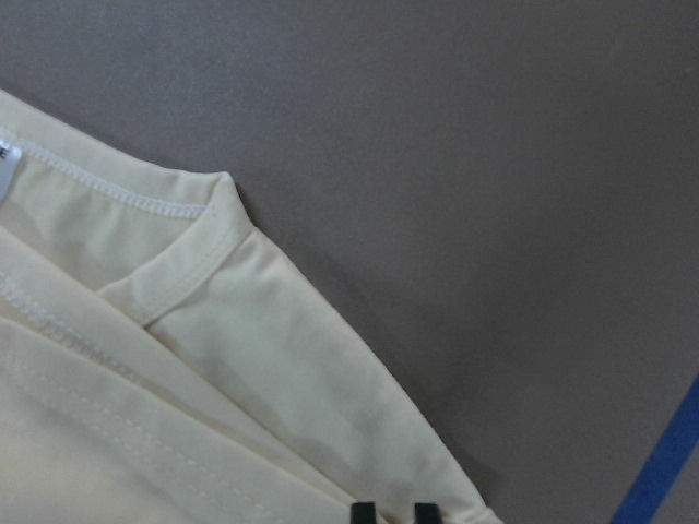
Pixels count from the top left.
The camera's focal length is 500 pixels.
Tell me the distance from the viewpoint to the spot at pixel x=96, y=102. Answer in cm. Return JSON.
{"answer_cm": 18}
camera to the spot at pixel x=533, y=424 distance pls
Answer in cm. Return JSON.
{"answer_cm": 16}
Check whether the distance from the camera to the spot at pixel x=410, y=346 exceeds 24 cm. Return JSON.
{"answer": false}
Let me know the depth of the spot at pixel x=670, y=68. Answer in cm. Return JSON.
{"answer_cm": 17}
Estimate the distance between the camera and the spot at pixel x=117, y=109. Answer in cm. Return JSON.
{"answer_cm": 18}
